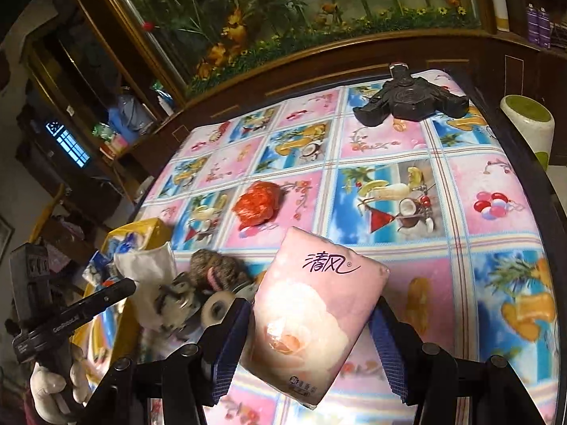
**Question:** Grasp planning: width of the pink tissue pack? No need to be exact.
**Answer:** 51mm wide.

**Question:** For the pink tissue pack and the table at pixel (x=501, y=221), which is farther from the camera?
**Answer:** The table is more distant.

